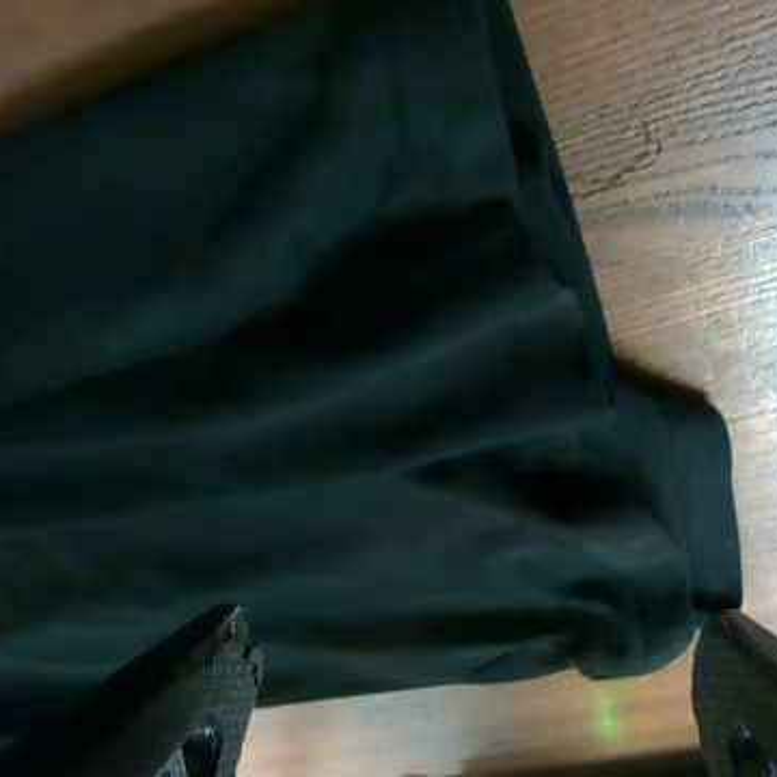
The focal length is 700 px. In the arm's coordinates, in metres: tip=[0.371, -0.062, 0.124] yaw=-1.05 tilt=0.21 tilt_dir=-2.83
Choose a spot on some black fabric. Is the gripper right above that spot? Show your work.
Black fabric: pixel (199, 352)
Spot straight below the gripper: (492, 286)
Gap right in the image ≈ -0.087 m
Gap up in the image ≈ -0.032 m
Image right, in the arm's axes = (cos(yaw), sin(yaw)) = (cos(-1.05), sin(-1.05)) = (0.498, -0.867)
Image up, in the arm's axes = (-sin(yaw), cos(yaw)) = (0.867, 0.498)
Move = gap right × image right + gap up × image up = -0.087 × (0.498, -0.867) + (-0.032) × (0.867, 0.498) = (-0.071, 0.059) m
Goal = tip + move = (0.371, -0.062) + (-0.071, 0.059) = (0.300, -0.003) m
Length of the move = √((-0.071)² + 0.059²) = 0.092 m
Lined up (within 0.02 m)? 0.092 ≥ 0.02, so no
